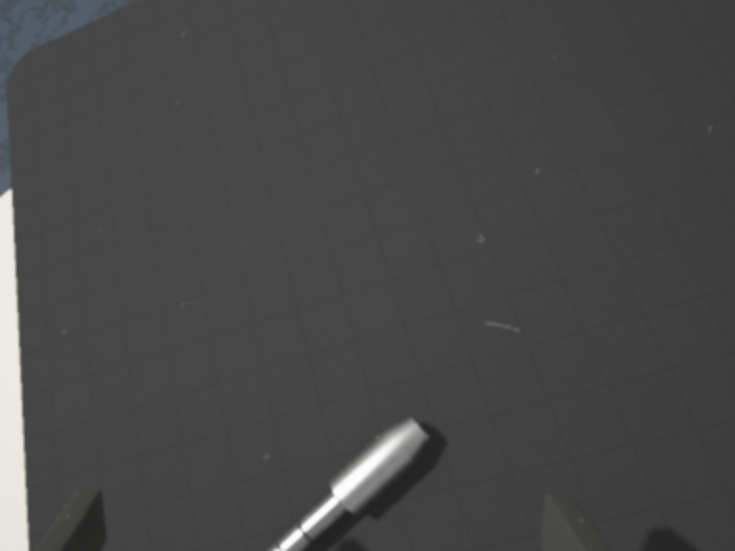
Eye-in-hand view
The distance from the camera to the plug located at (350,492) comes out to 145 mm.
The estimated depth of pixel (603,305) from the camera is 158 mm.
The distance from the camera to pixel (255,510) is 159 mm.
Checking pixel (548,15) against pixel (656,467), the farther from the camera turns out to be pixel (548,15).
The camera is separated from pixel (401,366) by 163 mm.
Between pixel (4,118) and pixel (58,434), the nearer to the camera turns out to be pixel (58,434).
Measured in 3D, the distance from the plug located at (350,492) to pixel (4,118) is 1198 mm.
